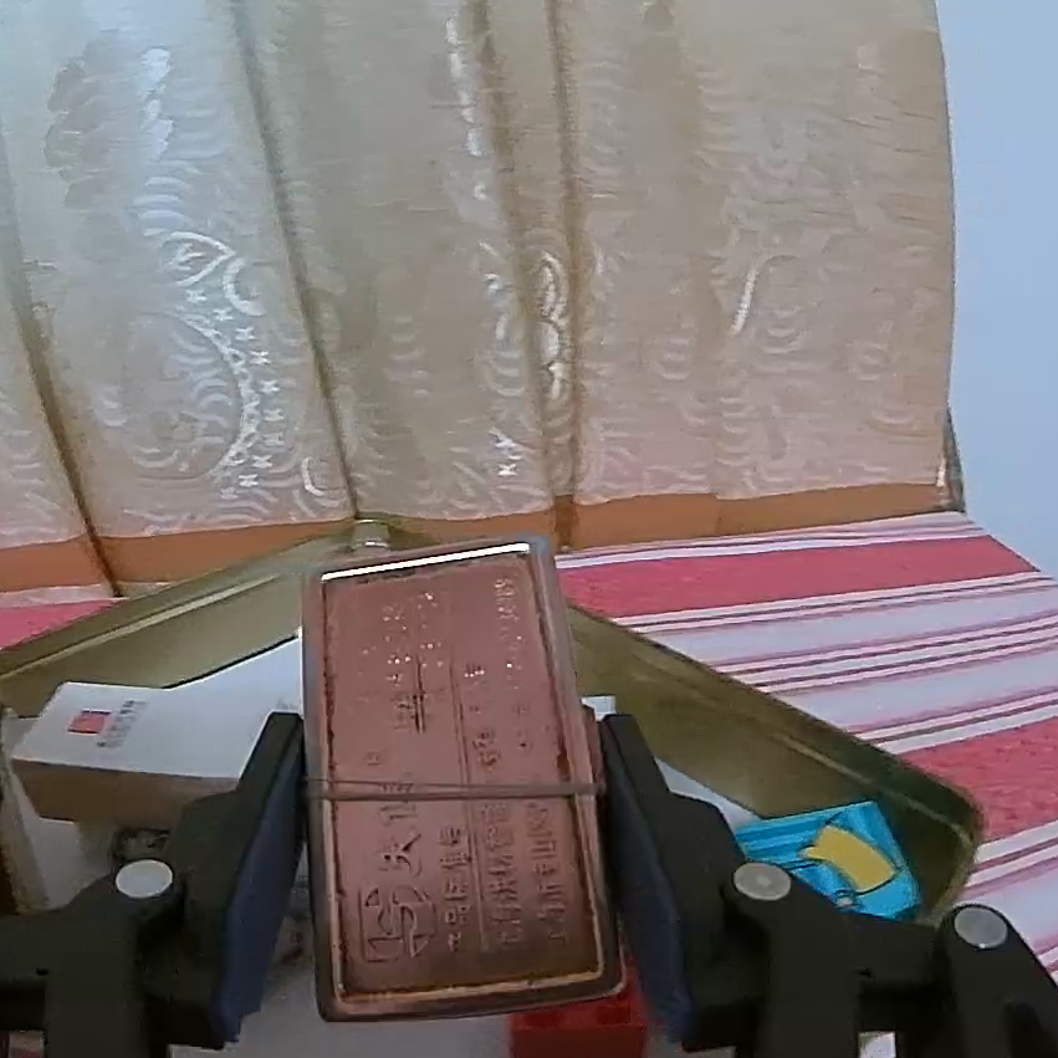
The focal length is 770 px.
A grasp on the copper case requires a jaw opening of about 4.2 cm.
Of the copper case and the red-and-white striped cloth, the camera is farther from the red-and-white striped cloth.
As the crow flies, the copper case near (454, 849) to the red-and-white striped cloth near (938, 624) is 31.9 cm.
